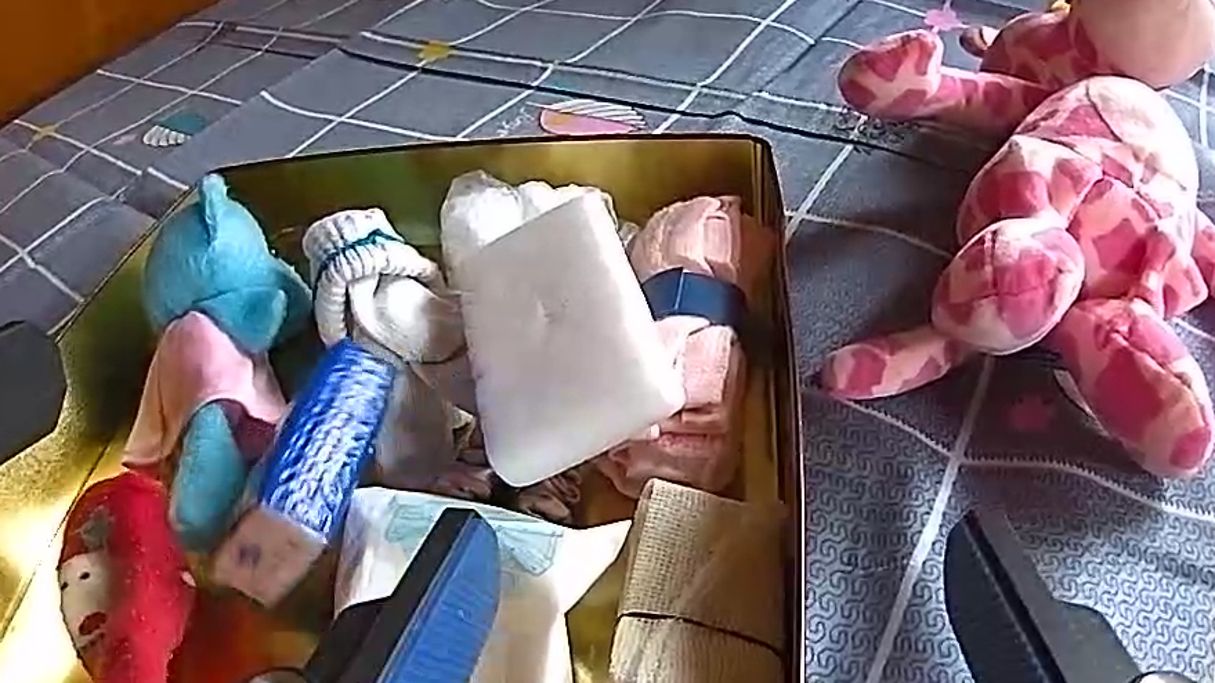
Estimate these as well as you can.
For someone opposite the camera, to bring the pink spotted plush doll closer to the white sponge block seen at x=572, y=372, should I say move it to your right or left?
Answer:
right
If I want to set a napkin beside the pink spotted plush doll on the side away from the white sponge block seen at x=572, y=372, which side of the pink spotted plush doll is that in the image, right or left?
Answer:
right
Counting pixel rows from the top of the image, which of the pink spotted plush doll or the white sponge block seen at x=572, y=372 has the higher row index?
Answer:
the white sponge block
